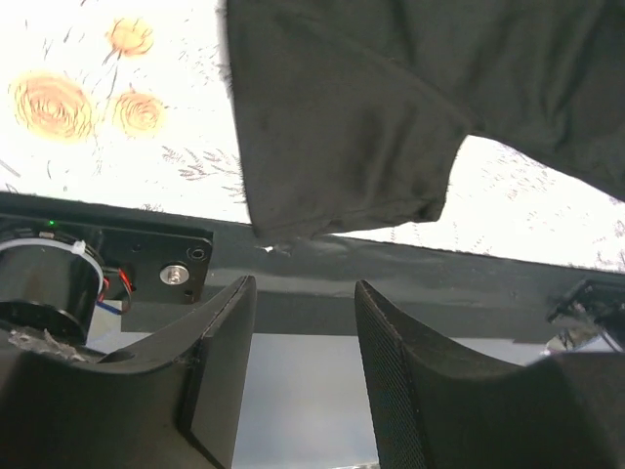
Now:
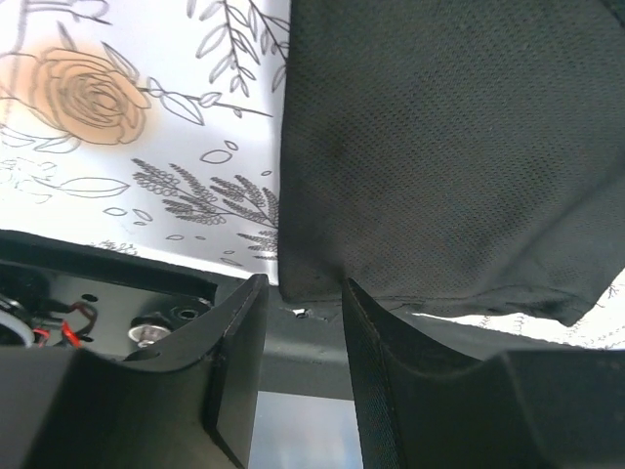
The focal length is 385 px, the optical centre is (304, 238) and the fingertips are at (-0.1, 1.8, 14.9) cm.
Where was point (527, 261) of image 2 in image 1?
[392, 178]
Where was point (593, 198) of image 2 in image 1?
[408, 129]
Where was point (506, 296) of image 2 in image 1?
[393, 209]
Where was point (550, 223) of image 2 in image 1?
[393, 149]
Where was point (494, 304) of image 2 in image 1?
[388, 217]
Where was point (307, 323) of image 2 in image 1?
[276, 258]
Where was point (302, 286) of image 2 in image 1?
[264, 217]
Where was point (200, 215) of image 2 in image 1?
[199, 176]
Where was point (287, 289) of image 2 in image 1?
[256, 223]
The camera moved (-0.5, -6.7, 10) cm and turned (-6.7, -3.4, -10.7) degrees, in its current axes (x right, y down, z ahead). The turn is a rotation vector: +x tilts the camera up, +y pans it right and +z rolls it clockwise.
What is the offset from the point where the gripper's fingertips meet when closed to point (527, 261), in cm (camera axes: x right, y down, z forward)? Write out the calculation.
Match in image 1: (392, 178)
Lens distortion: small
Without the rotation = (392, 178) rotated by (6.7, 3.4, 10.7) degrees = (433, 150)
Parallax in y = 150 - 261 = -111 px
Pixels from centre = 150 - 238 = -88 px
Depth = (focal length · move down - pixels from centre · move ahead) / parallax = (385 · (-6.7) - (-88) · 10) / (-111) = (-2579.5 - (-880)) / (-111) = -1699.5 / (-111) = 15.3 cm
Right of the camera = (x - centre x) · depth / focal length = (527 - 304) · 15.3 / 385 = 8.9 cm
Down from the camera = (y - centre y) · depth / focal length = (261 - 238) · 15.3 / 385 = 0.9 cm
From the fingertips = (right, down, depth) - fingertips = (8.9, 0.9, 15.3) - (-0.1, 1.8, 14.9) = (9.0, -0.9, 0.4) cm
Between the fingers? no
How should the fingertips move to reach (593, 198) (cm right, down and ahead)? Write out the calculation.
Match in image 1: (408, 129)
Lens distortion: small
Without the rotation = (408, 129) rotated by (6.7, 3.4, 10.7) degrees = (461, 101)
Parallax in x = 461 - 593 = -132 px
Pixels from centre = 461 - 304 = 157 px
Depth = (focal length · move right - pixels from centre · move ahead) / parallax = (385 · (-0.5) - 157 · 10) / (-132) = (-192.5 - 1570) / (-132) = -1762.5 / (-132) = 13.4 cm
Right of the camera = (x - centre x) · depth / focal length = (593 - 304) · 13.4 / 385 = 10.1 cm
Down from the camera = (y - centre y) · depth / focal length = (198 - 238) · 13.4 / 385 = -1.4 cm
From the fingertips = (right, down, depth) - fingertips = (10.1, -1.4, 13.4) - (-0.1, 1.8, 14.9) = (10.2, -3.2, -1.5) cm
Between the fingers? no
